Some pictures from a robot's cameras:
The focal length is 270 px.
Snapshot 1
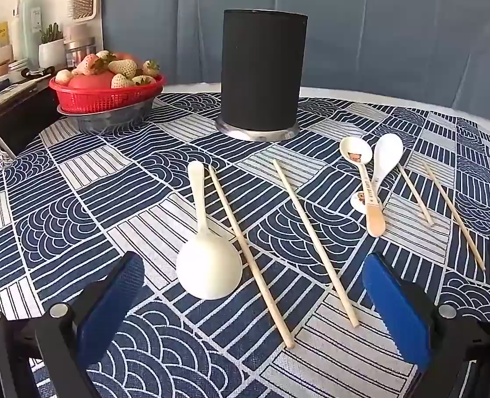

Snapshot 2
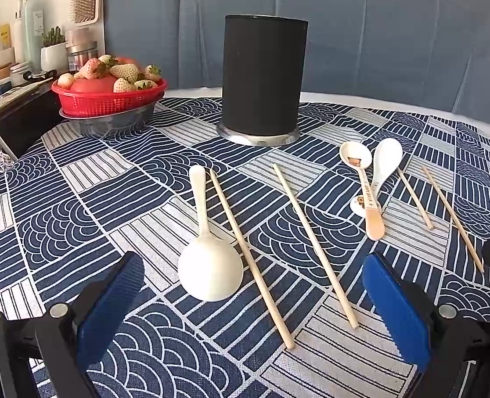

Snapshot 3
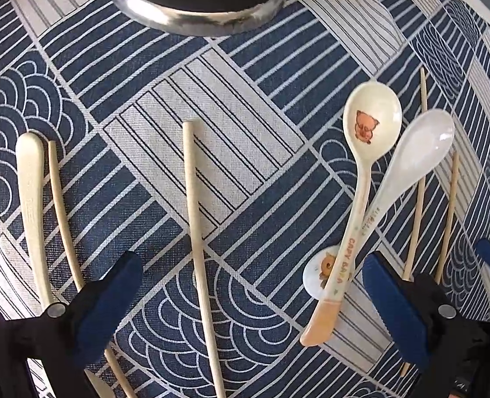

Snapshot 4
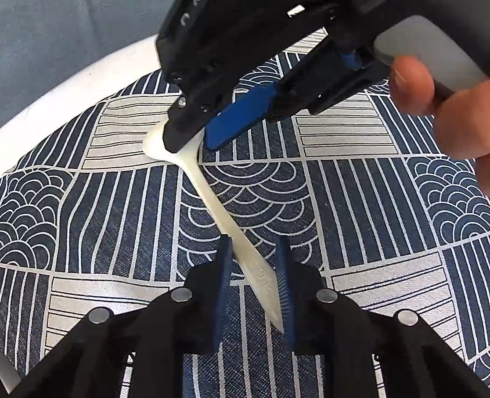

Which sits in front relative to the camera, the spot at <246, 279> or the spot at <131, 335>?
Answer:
the spot at <131, 335>
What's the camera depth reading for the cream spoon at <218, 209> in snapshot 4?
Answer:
about 13.6 cm
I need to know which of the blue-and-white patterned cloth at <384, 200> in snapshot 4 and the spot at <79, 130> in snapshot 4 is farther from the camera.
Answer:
the spot at <79, 130> in snapshot 4
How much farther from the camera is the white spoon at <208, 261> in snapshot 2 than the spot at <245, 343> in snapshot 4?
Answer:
5.9 cm
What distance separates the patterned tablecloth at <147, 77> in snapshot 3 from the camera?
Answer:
about 11.7 cm
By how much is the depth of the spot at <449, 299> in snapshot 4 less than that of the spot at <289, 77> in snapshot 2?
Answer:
19.4 cm
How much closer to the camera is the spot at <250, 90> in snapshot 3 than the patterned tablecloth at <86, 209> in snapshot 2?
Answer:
8.4 cm
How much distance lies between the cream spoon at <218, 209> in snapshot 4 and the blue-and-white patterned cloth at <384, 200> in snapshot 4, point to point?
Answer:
about 9.3 cm
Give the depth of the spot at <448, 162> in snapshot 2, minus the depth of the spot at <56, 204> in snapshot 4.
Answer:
20.2 cm
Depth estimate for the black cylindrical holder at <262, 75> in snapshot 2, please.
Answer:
about 28.8 cm
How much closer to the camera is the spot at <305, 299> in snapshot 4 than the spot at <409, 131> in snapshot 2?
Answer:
34.7 cm
